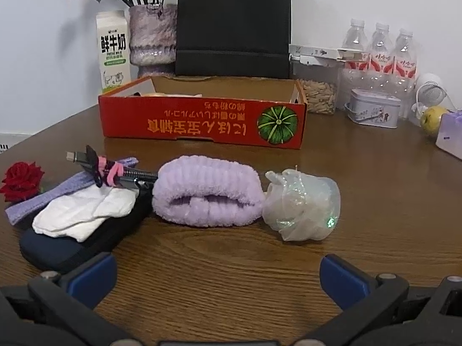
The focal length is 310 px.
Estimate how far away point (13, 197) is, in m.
0.303
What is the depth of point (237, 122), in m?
0.450
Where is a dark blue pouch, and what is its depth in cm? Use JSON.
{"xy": [71, 247], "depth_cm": 20.9}
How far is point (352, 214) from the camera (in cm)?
30.0
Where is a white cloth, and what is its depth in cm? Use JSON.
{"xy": [84, 211], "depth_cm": 22.9}
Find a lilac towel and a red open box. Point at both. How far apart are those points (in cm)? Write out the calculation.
Lilac towel: pixel (208, 192), depth ≈ 27.4 cm
Red open box: pixel (201, 125), depth ≈ 46.2 cm
Gap in the image plane ≈ 9.5 cm
Depth gap = 46.2 - 27.4 = 18.8 cm
Straight-line distance = √(gap in the image plane² + depth gap²) = √(9.5² + 18.8²) = 21.1 cm
